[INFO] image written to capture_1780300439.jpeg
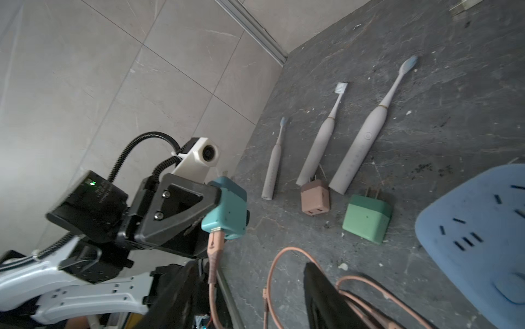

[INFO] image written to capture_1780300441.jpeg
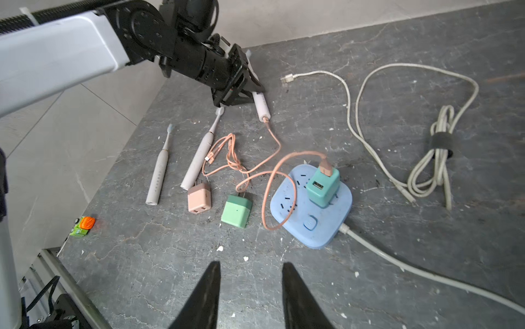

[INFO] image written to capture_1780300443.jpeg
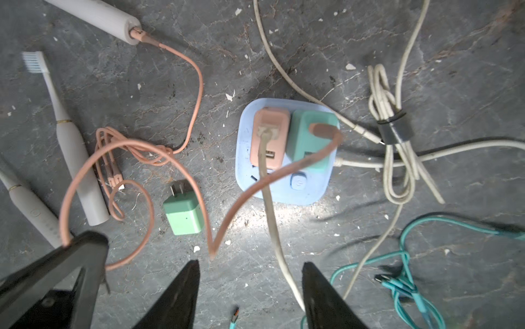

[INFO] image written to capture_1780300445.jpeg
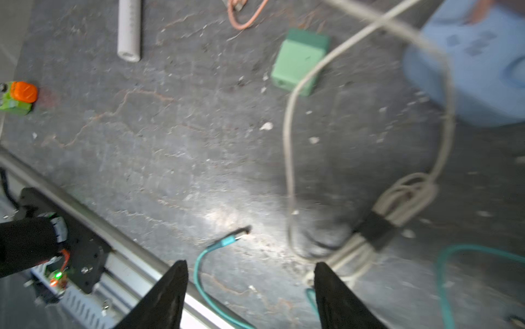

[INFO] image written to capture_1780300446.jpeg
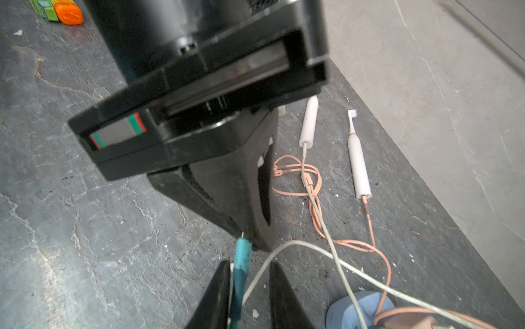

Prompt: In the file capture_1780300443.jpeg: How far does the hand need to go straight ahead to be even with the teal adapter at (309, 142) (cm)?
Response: Approx. 6.3cm.

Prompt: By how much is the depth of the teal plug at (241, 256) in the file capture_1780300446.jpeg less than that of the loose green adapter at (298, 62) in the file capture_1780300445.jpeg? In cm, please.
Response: 7.8cm.

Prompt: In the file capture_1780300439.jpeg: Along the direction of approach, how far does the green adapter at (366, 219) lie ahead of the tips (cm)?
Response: Approx. 10.3cm.

